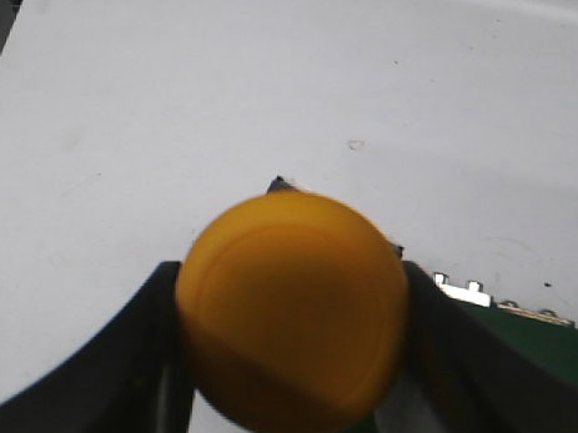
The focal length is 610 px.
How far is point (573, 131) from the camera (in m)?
0.337
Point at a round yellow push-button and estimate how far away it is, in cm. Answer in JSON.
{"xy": [293, 293], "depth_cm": 9.9}
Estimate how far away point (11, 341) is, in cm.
34.4
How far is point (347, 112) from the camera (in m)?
0.355
